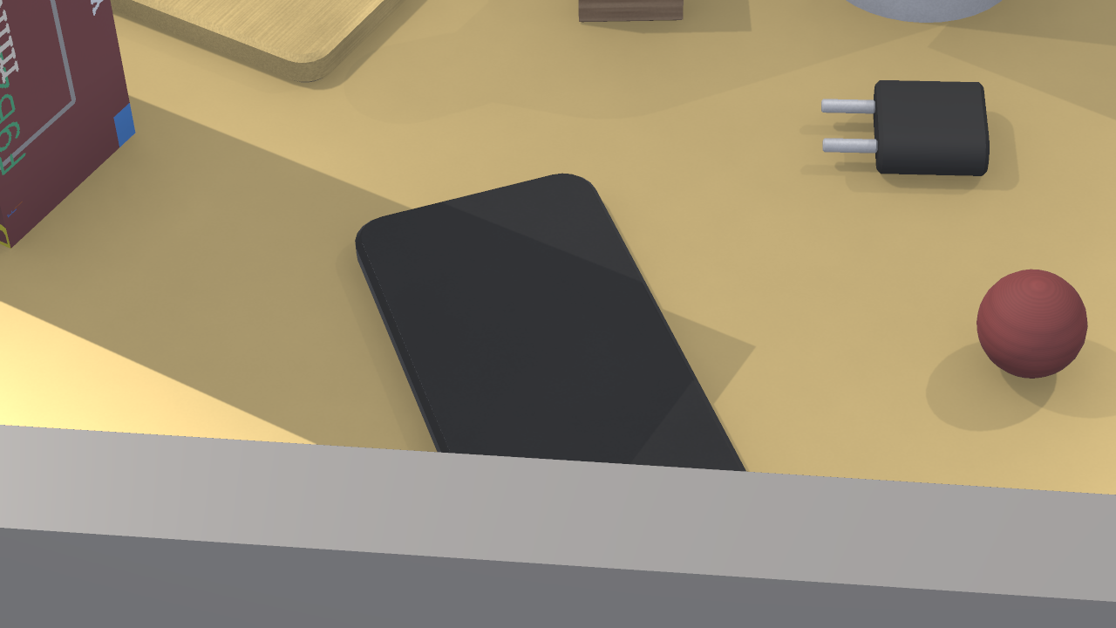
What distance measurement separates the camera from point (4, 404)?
690 mm

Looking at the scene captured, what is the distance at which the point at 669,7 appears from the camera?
0.804 metres

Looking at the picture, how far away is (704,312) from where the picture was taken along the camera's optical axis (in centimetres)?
71.1

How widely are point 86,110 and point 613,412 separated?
19.9 centimetres

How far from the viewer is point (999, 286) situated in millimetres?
678

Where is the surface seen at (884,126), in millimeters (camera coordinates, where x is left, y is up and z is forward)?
(-102, 59, 746)

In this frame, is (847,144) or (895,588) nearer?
(895,588)

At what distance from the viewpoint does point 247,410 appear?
687mm

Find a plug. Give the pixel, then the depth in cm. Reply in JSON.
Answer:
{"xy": [921, 127], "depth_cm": 74.5}

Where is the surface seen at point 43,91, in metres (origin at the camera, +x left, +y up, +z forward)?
(0.155, 0.067, 0.721)

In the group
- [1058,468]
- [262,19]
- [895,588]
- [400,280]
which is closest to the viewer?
[895,588]

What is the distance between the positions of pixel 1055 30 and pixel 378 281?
0.253 meters

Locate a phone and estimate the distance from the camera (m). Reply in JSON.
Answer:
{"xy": [536, 331], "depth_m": 0.695}

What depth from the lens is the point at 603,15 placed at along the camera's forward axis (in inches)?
31.74

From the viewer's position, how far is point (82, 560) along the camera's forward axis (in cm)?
35.6

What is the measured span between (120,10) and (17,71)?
11.2 centimetres

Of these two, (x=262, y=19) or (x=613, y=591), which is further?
(x=262, y=19)

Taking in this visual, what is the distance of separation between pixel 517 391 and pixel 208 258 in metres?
0.116

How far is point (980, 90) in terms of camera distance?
757 millimetres
